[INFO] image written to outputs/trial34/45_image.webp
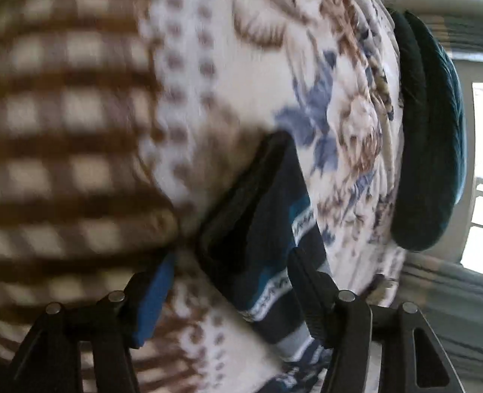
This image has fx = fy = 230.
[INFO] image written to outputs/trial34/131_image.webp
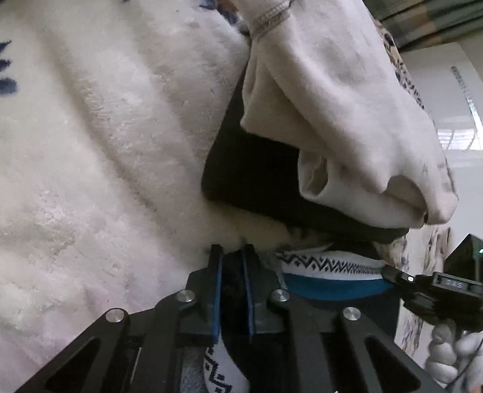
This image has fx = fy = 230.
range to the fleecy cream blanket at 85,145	0.088 m.
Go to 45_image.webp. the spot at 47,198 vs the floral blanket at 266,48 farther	The floral blanket at 266,48.
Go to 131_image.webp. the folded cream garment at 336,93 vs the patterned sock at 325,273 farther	The patterned sock.
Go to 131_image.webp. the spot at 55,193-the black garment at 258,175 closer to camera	The spot at 55,193.
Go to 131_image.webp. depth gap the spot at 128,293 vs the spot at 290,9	0.028 m.
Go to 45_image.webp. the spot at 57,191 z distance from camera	0.073 m.
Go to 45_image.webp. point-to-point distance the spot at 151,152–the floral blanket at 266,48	0.106 m.
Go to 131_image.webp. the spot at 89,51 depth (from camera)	0.087 m.
